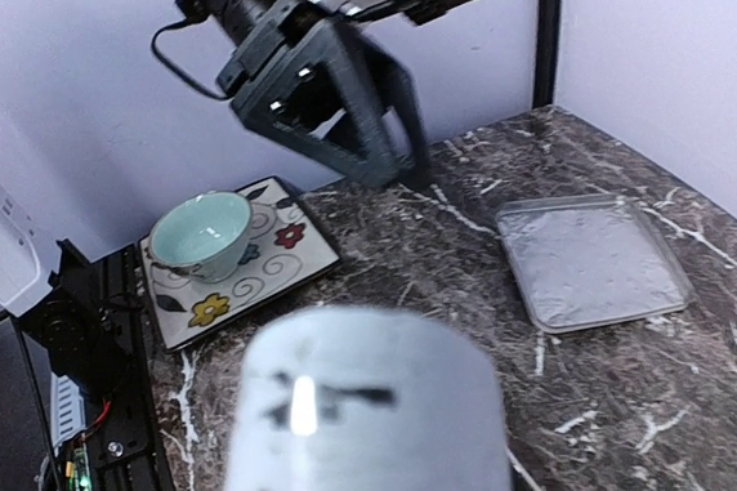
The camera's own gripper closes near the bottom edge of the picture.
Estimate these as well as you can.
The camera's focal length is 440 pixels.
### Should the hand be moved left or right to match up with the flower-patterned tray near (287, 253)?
For the flower-patterned tray near (287, 253), it's left.

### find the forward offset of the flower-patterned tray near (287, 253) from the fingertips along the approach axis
36.8 cm forward.

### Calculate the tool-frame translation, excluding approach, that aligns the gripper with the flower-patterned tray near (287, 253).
Move the gripper 12.6 cm left and 11.7 cm down.

